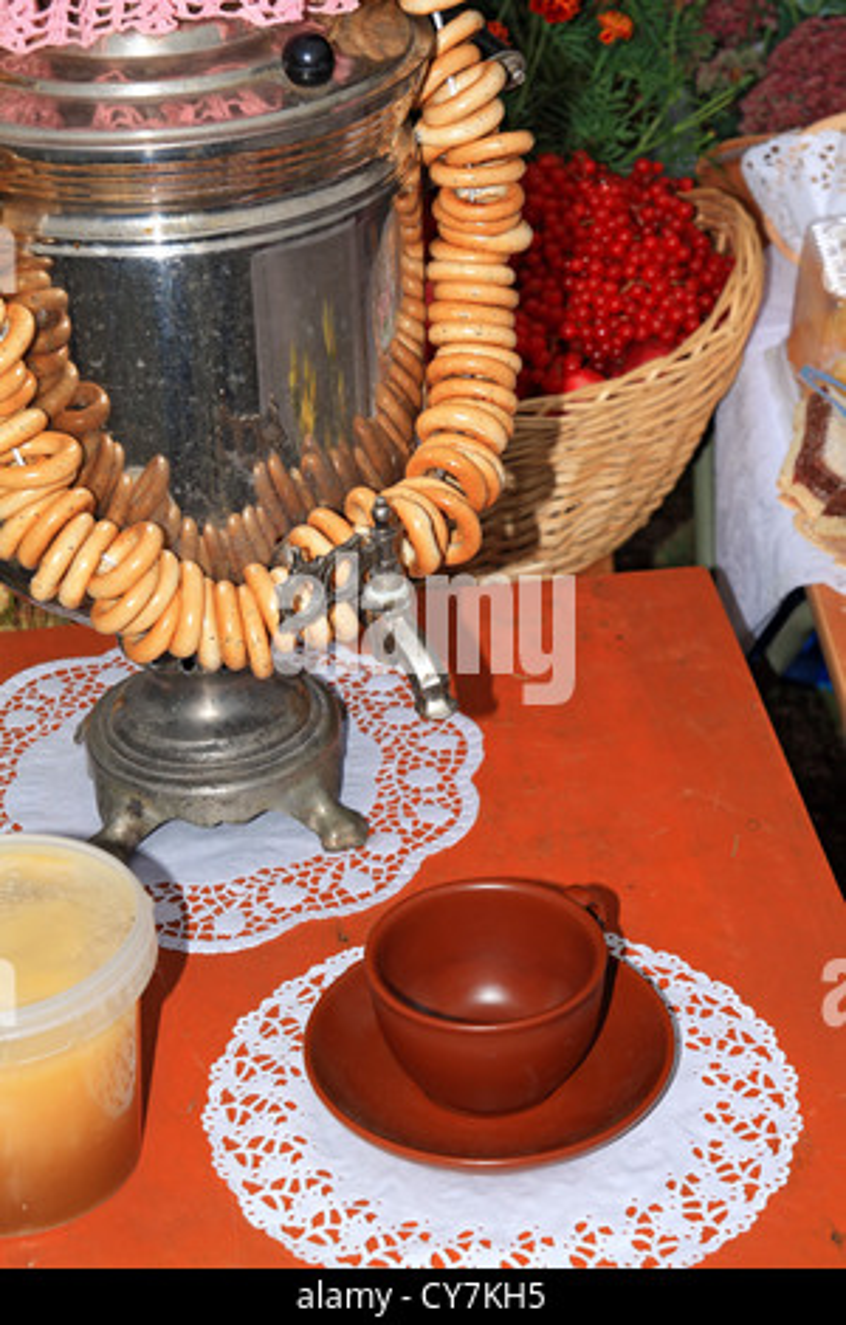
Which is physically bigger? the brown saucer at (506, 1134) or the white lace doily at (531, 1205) white lace doily
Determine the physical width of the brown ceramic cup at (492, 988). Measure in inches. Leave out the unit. 3.9
